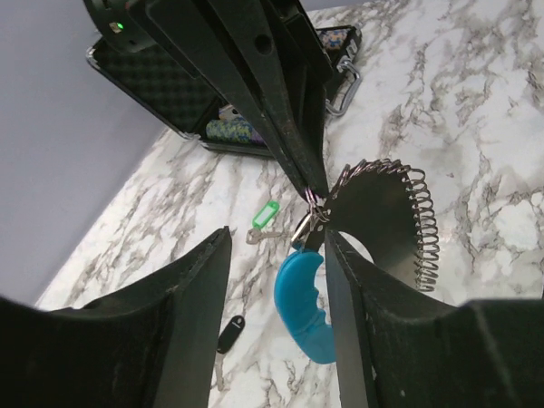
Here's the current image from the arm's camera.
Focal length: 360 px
how far is the hand from the green key seen at (268, 210) at the finger tips 36.8 cm
